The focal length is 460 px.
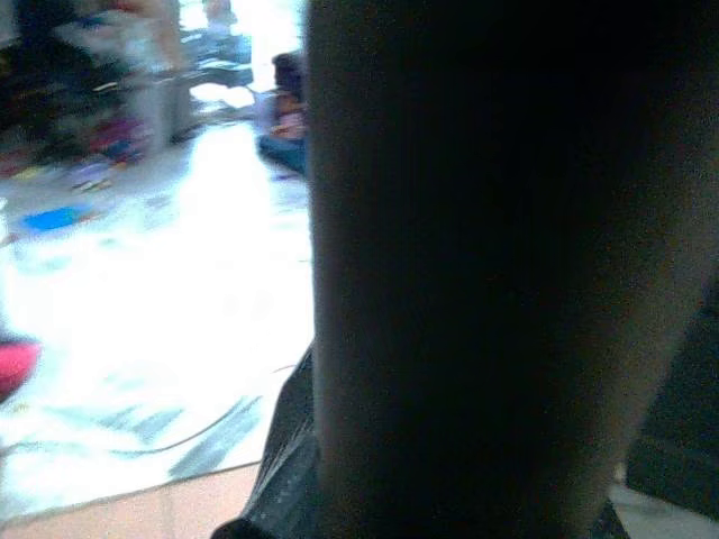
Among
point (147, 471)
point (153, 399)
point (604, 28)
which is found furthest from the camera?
point (153, 399)

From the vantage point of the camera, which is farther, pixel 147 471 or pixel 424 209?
pixel 147 471

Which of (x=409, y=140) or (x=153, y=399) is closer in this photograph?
(x=409, y=140)

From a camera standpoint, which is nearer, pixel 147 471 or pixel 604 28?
pixel 604 28

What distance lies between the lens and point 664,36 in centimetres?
5.2

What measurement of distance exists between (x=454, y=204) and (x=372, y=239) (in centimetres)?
1.2

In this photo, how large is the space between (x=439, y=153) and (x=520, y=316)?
25 mm

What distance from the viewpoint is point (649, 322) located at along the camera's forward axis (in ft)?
0.204

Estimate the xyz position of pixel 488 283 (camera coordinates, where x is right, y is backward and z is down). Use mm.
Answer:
(18, -65, 3)

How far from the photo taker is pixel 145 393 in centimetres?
117.2

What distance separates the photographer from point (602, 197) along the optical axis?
0.058 m

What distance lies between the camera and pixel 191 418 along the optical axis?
1.121 meters

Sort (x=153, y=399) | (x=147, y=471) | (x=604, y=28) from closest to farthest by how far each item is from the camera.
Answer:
1. (x=604, y=28)
2. (x=147, y=471)
3. (x=153, y=399)

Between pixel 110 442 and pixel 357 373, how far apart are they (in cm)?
117.6

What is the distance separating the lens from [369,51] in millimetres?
55

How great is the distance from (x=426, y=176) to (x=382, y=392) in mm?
30

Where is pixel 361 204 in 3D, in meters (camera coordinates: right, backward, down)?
(0.000, -0.061, -0.008)

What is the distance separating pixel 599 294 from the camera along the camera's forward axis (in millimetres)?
62

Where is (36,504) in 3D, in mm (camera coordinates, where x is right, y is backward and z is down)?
(-620, -888, 460)

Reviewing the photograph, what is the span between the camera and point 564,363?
0.063 meters

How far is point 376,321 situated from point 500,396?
0.020m

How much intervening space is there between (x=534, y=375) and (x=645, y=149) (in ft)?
0.105

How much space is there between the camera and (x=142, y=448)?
1027 millimetres
